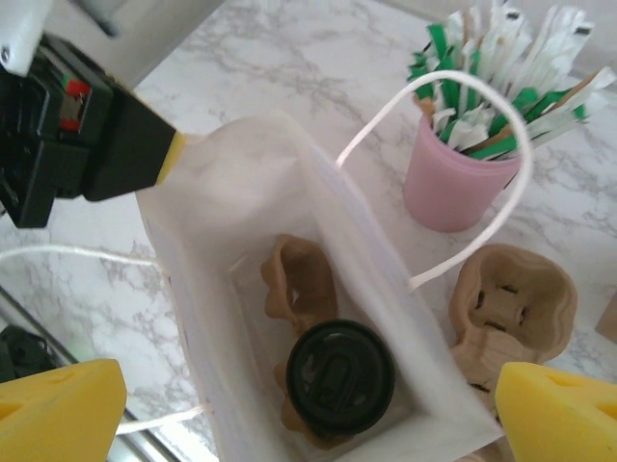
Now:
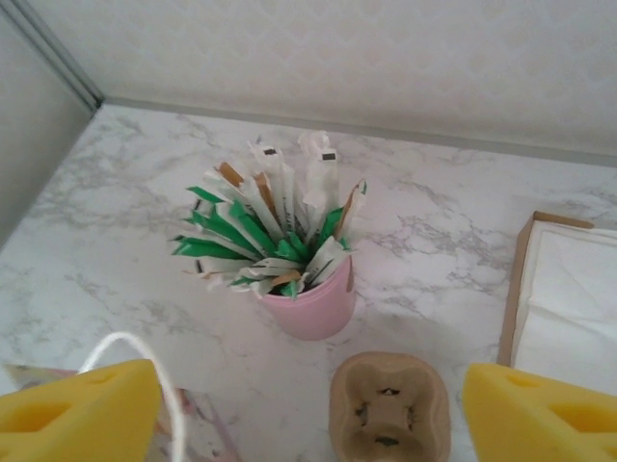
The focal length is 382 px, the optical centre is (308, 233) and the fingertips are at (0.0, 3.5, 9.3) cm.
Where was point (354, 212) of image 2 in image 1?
[592, 89]
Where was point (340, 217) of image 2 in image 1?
[563, 97]
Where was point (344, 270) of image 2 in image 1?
[517, 164]
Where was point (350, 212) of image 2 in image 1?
[586, 89]
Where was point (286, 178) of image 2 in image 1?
[516, 48]
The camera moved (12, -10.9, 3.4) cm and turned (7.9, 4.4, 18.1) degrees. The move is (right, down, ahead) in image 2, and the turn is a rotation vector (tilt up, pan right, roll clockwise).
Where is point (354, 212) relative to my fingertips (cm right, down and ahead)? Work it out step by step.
Same point in image 1: (592, 89)
Lens distortion: small
With the camera's turn undone = (592, 89) rotated by (-7.9, -4.4, -18.1) degrees = (492, 83)
Disparity in x = 492 − 354 = 138 px
Pixels from centre = 492 − 308 = 184 px
Depth = (focal length × move right − pixels from centre × move ahead) / disparity = (382 × 12 − 184 × 3.4) / 138 = (4584 − 625.6) / 138 = 3958.4 / 138 = 28.7 cm
Right of the camera = (x − centre x) × depth / focal length = (354 − 308) × 28.7 / 382 = 3.5 cm
Down from the camera = (y − centre y) × depth / focal length = (212 − 233) × 28.7 / 382 = -1.6 cm
Offset = (right, down, depth) − fingertips = (3.5, -1.6, 28.7) − (0.0, 3.5, 9.3) = (3.5, -5.1, 19.4) cm
Between the fingers? no
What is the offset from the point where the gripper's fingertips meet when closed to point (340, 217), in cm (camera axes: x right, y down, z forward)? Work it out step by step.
Same point in image 1: (563, 97)
Lens distortion: small
With the camera's turn undone = (563, 97) rotated by (-7.9, -4.4, -18.1) degrees = (471, 97)
Disparity in x = 471 − 340 = 131 px
Pixels from centre = 471 − 308 = 163 px
Depth = (focal length × move right − pixels from centre × move ahead) / disparity = (382 × 12 − 163 × 3.4) / 131 = (4584 − 554.2) / 131 = 4029.8 / 131 = 30.8 cm
Right of the camera = (x − centre x) × depth / focal length = (340 − 308) × 30.8 / 382 = 2.6 cm
Down from the camera = (y − centre y) × depth / focal length = (217 − 233) × 30.8 / 382 = -1.3 cm
Offset = (right, down, depth) − fingertips = (2.6, -1.3, 30.8) − (0.0, 3.5, 9.3) = (2.6, -4.8, 21.5) cm
Between the fingers? no
